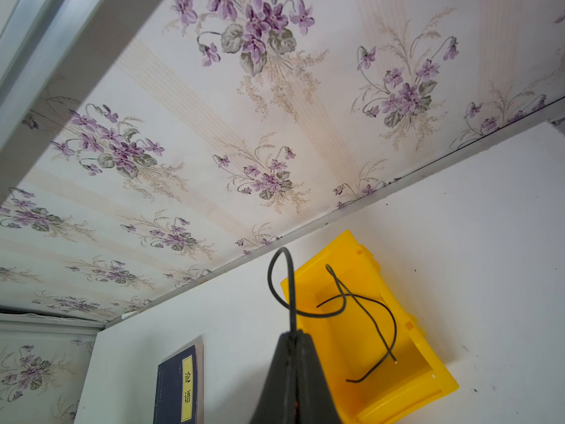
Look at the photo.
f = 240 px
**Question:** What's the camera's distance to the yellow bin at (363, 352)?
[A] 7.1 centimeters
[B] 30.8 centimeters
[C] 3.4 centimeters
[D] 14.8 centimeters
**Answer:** [B] 30.8 centimeters

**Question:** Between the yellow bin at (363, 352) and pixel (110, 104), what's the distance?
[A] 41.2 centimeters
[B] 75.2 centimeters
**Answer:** [A] 41.2 centimeters

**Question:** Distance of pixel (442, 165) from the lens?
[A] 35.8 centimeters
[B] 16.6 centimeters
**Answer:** [A] 35.8 centimeters

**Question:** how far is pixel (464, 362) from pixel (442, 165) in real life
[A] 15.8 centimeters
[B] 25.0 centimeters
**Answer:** [B] 25.0 centimeters

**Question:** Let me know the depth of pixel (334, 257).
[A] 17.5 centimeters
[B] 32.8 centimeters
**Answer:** [B] 32.8 centimeters

